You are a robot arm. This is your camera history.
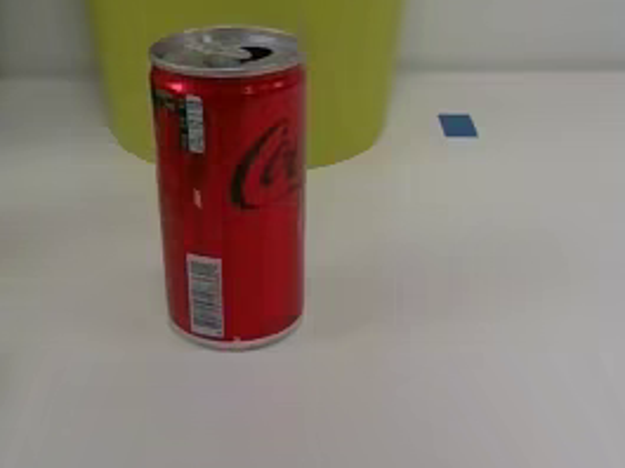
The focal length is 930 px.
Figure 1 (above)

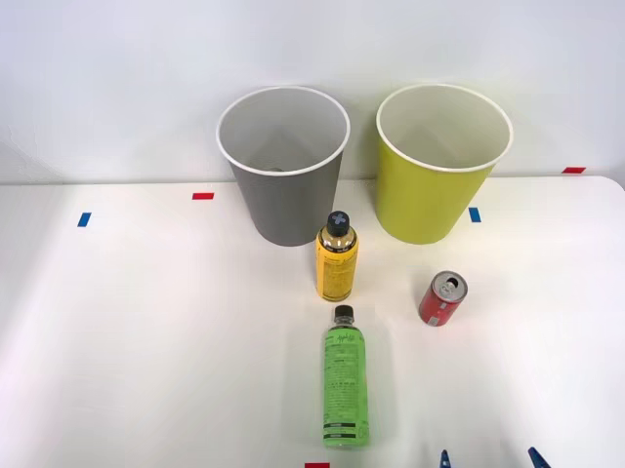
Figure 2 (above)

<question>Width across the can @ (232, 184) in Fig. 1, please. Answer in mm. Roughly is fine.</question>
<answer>about 49 mm</answer>
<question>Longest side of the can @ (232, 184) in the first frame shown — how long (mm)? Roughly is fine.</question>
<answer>about 111 mm</answer>
